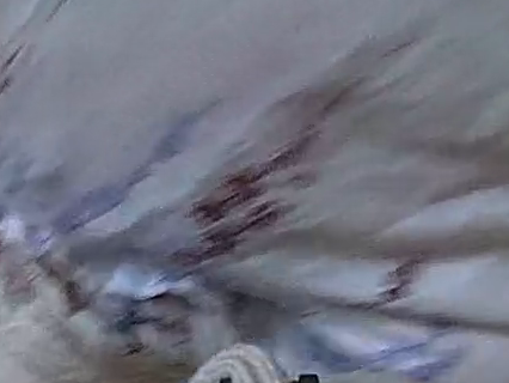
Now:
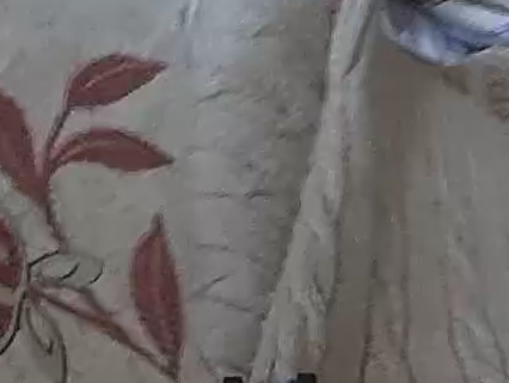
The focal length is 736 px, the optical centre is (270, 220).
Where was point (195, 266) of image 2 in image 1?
out of view
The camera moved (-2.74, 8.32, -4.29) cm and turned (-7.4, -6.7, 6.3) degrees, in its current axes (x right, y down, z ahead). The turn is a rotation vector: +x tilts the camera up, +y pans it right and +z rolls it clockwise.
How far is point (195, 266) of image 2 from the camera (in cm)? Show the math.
Match in image 1: out of view, so can't triangulate
Depth ≈ 15.9 cm
